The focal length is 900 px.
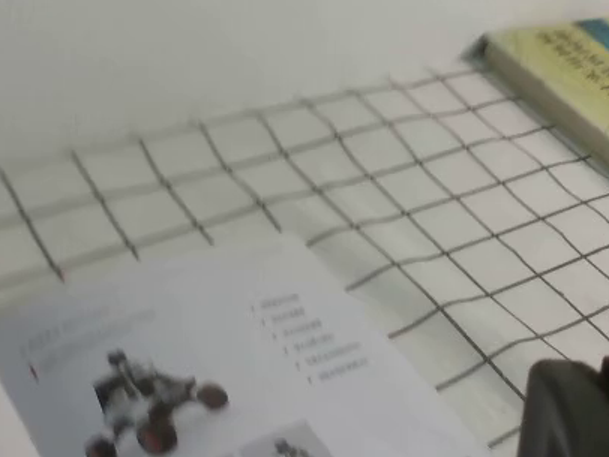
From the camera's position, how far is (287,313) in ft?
1.721

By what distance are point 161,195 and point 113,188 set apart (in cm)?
3.1

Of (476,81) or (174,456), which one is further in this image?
(476,81)

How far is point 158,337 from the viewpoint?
0.483 m

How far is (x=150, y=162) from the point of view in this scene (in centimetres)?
59.9

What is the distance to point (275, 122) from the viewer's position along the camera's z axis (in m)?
0.673

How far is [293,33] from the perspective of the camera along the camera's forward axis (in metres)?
0.628

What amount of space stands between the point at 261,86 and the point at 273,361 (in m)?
0.234

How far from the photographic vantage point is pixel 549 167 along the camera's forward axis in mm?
721

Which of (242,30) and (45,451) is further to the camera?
(242,30)

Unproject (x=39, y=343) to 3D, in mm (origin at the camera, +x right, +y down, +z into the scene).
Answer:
(-136, 59, 460)

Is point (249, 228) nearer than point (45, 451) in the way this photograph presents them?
No

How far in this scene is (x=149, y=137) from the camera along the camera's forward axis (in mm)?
613

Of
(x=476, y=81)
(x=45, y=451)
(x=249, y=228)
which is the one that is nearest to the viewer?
(x=45, y=451)

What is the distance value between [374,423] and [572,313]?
18.0cm

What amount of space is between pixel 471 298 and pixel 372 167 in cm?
13.3

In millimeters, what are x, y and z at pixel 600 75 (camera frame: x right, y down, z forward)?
(256, -133, 807)

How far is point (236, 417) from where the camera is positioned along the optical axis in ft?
1.503

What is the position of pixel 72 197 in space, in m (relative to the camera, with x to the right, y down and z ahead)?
(-0.144, -0.019, 0.554)

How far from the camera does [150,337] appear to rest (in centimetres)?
48.2

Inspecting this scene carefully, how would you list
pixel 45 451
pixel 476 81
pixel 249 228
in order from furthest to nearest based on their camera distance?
pixel 476 81 > pixel 249 228 > pixel 45 451

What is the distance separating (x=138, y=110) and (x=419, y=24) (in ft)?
0.815

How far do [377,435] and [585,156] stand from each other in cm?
37.2
